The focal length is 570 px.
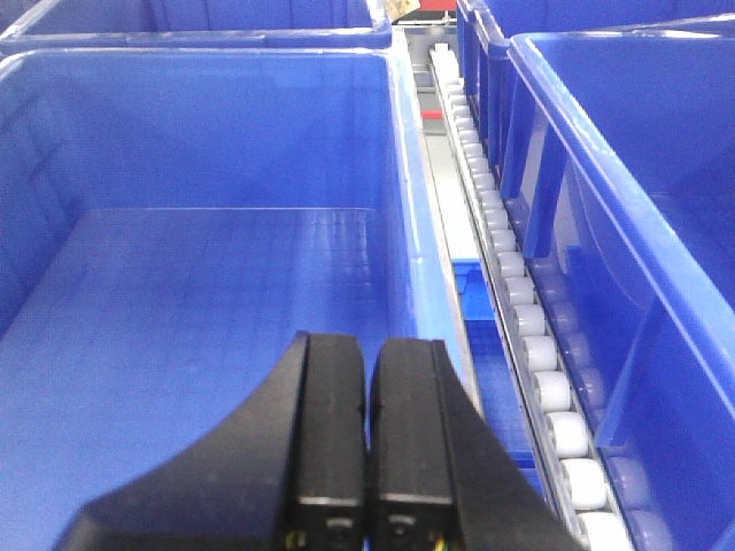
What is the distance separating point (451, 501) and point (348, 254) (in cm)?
43.3

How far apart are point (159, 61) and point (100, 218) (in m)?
0.17

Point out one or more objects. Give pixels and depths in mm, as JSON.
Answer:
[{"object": "blue crate", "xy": [208, 264], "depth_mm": 501}, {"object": "white roller track", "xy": [517, 311], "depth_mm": 483}]

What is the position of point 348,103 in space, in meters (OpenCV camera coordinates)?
(-0.004, -0.127, 0.495)

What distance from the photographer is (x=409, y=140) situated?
36.4 centimetres

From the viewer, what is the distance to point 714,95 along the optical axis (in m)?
0.54

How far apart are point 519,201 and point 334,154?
0.19 m

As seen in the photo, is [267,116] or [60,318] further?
[267,116]

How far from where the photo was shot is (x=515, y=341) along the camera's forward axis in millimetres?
472

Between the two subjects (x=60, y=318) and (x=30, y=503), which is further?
(x=60, y=318)

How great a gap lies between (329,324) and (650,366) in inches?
8.97

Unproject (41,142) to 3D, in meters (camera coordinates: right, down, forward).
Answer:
(-0.263, -0.091, 0.483)

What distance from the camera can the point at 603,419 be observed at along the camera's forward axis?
0.35 metres

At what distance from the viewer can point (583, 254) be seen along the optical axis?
38.5 centimetres

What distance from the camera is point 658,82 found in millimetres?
529

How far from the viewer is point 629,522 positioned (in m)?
0.34

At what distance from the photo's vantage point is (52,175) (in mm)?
500

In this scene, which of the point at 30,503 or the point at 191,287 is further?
the point at 191,287
